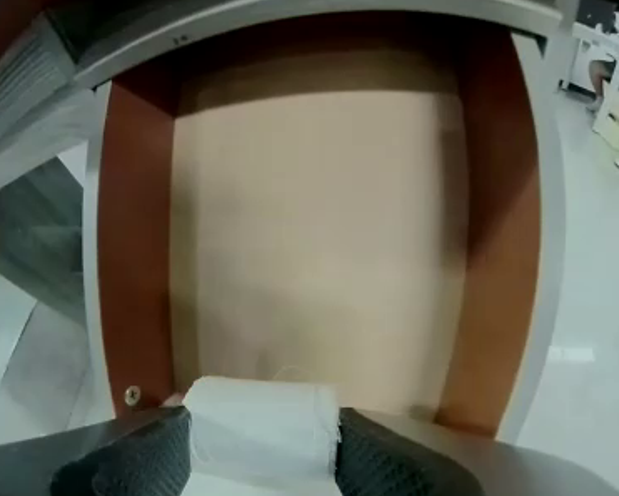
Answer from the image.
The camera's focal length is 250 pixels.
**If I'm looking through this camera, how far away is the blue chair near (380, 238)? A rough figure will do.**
Not found.

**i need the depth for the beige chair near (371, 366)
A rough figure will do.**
Not in view.

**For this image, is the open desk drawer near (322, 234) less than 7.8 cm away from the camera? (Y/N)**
N.

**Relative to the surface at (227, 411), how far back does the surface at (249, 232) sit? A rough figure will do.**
Around 6 cm.

